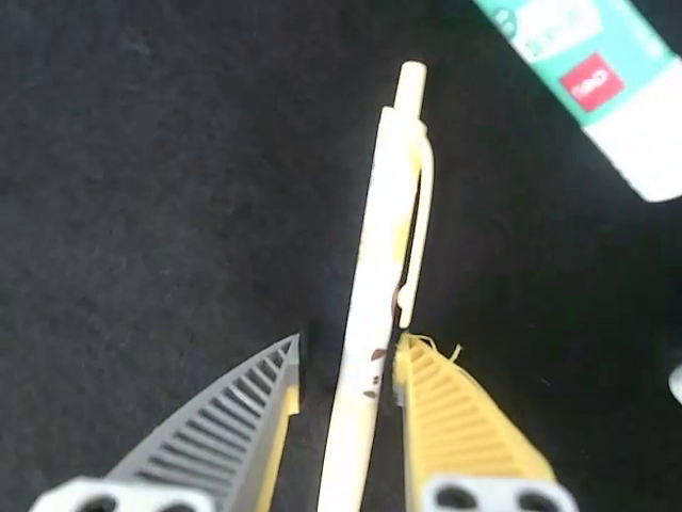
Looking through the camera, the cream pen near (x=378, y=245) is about 12.5 centimeters away.
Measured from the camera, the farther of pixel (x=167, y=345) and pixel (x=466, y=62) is pixel (x=167, y=345).
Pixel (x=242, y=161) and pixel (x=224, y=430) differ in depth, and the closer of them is pixel (x=224, y=430).
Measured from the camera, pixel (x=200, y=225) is 12.9 centimeters away.
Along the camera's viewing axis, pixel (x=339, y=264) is 12.8 centimeters out.
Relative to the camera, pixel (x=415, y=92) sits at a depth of 11.6 centimeters.
